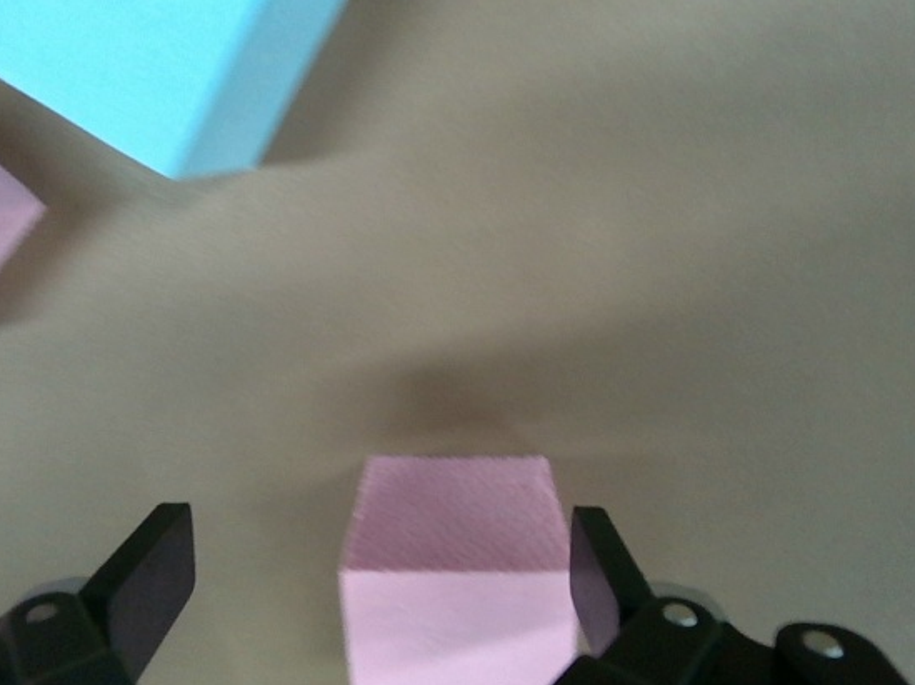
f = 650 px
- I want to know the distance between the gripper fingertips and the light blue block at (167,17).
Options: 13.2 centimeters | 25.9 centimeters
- 13.2 centimeters
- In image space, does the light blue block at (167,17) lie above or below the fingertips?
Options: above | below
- above
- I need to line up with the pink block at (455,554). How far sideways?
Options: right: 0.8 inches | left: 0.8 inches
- right: 0.8 inches
